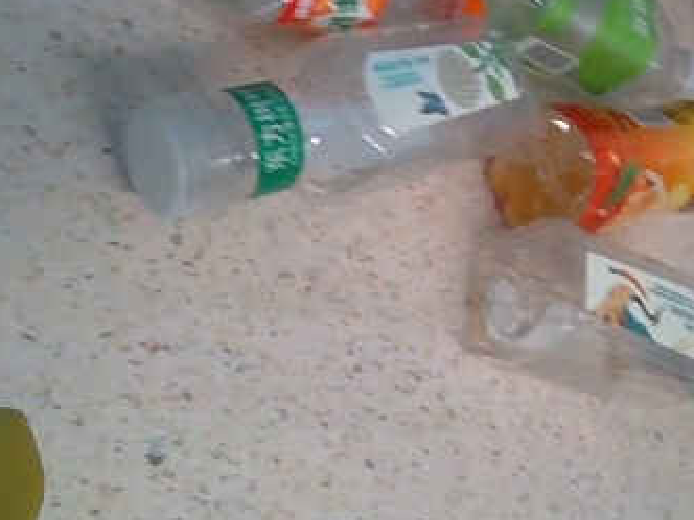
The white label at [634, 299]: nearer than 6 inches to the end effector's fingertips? No
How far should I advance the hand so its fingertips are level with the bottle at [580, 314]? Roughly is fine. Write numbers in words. Seven inches
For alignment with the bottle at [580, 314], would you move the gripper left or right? Right
